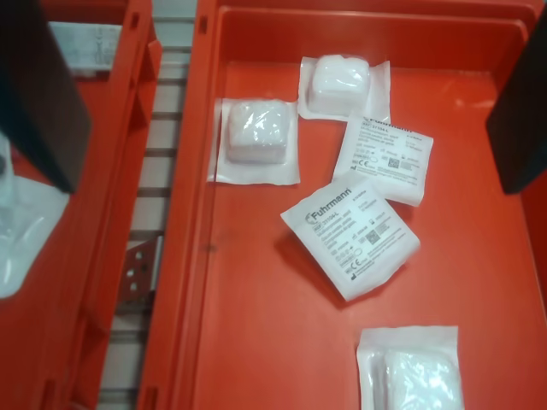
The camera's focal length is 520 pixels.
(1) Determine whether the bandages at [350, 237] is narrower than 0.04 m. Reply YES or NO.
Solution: NO
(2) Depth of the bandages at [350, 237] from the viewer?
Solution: 38.4 cm
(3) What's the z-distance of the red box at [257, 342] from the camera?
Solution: 37.6 cm
